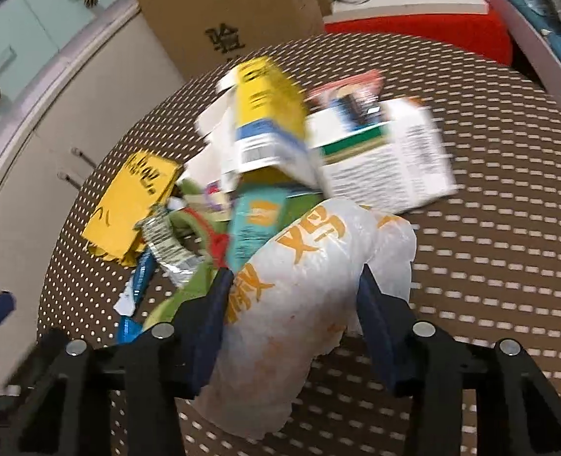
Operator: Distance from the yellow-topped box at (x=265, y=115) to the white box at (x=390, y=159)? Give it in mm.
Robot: My estimate is 81 millimeters.
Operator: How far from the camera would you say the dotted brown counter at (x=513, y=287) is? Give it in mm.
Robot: 134 millimeters or so.
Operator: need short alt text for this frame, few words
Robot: Gripper above assorted colorful packaging
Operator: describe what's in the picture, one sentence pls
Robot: Black gripper fingers hold a crumpled, mostly white item with orange markings over a dark dotted surface, with a pile of colorful packaging behind it.
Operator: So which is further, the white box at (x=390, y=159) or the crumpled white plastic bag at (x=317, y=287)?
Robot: The more distant is the white box.
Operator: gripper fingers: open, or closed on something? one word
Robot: Closed
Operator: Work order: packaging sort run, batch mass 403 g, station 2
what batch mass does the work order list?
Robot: The work order lists a batch mass of 403 g.
